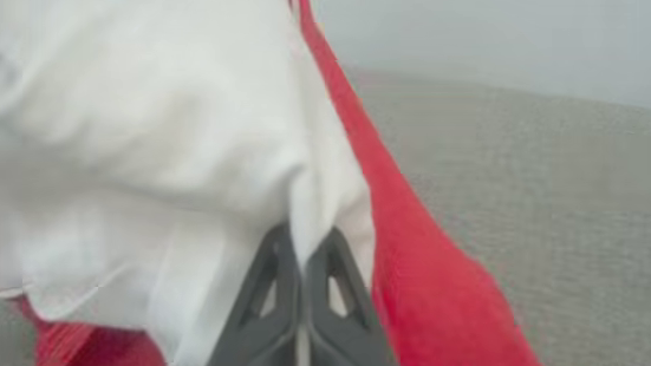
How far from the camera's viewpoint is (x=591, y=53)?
47.2 cm

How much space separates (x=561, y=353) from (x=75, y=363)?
0.165 meters

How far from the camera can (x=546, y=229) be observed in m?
0.249

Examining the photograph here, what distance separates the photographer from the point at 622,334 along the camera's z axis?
204 millimetres

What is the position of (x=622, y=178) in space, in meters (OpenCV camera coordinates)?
(0.140, -0.002, 0.274)

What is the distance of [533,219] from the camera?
0.254 metres

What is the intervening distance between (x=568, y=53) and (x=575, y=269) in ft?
1.003

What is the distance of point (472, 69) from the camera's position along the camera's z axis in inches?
20.71

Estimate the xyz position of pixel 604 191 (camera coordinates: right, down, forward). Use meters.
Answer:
(0.128, 0.004, 0.267)

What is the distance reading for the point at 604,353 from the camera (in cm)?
19.9

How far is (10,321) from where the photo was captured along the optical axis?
0.758 feet

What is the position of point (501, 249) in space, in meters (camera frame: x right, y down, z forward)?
(0.072, 0.028, 0.239)

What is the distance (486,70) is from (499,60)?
0.048 ft

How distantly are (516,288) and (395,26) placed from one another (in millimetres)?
361

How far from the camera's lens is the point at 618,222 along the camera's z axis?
9.80 inches

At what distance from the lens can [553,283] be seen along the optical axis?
0.225 metres
